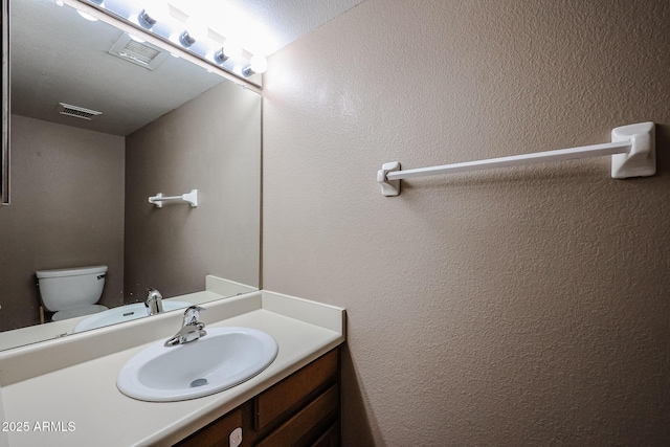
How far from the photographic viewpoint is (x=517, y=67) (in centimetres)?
76

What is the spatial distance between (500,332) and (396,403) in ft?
1.53

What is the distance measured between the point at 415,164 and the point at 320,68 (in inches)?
24.8

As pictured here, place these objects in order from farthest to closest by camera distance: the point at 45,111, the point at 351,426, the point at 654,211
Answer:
the point at 351,426, the point at 45,111, the point at 654,211

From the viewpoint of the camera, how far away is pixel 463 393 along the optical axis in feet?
2.78

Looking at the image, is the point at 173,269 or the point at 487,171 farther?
the point at 173,269

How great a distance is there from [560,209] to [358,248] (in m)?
0.63

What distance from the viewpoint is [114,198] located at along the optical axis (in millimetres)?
1018

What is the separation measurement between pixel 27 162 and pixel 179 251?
0.56 meters

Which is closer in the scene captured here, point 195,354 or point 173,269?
point 195,354

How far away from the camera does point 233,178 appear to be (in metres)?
1.37

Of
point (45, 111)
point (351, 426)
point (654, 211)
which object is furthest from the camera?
point (351, 426)

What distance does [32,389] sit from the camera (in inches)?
28.5

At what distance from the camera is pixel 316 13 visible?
1100 mm

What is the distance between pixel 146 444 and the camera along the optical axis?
54cm

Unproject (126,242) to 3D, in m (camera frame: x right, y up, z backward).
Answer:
(-0.82, -0.07, -1.05)

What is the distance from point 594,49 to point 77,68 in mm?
1563

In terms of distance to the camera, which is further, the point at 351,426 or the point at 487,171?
the point at 351,426

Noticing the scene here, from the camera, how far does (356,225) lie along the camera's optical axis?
1075mm

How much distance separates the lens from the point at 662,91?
0.60 meters

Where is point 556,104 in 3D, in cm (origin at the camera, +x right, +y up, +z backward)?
(58, 31, -71)

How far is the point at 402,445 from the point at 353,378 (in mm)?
268

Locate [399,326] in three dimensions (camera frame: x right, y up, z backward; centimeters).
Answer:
(23, -37, -98)
